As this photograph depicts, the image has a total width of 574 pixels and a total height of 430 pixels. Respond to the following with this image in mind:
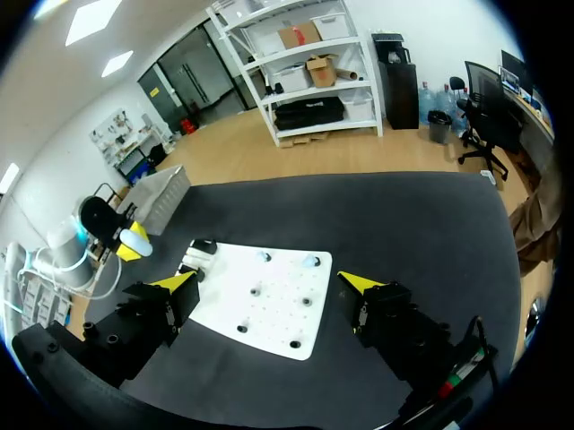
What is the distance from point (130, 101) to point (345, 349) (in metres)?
5.048

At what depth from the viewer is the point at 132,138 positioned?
9.976ft

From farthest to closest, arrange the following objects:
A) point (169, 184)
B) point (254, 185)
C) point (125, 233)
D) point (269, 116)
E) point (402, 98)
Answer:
1. point (269, 116)
2. point (402, 98)
3. point (169, 184)
4. point (254, 185)
5. point (125, 233)

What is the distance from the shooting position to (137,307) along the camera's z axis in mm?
53

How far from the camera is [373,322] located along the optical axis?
0.062 m

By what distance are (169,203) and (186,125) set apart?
418.7cm

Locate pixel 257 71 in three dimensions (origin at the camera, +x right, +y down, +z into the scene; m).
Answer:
(-0.288, -2.352, 2.601)

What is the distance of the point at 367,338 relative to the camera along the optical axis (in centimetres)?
6.3

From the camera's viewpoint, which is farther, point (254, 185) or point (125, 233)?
point (254, 185)

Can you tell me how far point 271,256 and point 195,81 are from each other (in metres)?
4.156

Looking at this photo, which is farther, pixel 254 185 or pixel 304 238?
pixel 254 185

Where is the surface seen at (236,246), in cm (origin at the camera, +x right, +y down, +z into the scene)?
(-7.1, 7.0, 34.4)

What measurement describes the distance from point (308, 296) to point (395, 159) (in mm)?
1528

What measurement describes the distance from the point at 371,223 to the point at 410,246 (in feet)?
0.251

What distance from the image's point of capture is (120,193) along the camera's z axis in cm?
295.2

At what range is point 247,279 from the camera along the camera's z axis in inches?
11.38

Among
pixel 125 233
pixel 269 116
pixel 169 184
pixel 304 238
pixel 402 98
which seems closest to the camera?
pixel 125 233

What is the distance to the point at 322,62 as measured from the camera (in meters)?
1.145

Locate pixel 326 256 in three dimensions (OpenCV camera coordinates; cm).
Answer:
(7.5, 7.0, 26.8)

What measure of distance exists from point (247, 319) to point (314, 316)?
98 mm

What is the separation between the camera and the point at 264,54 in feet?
4.860

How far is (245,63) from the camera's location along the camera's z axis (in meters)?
2.377

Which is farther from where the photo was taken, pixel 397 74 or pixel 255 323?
pixel 397 74
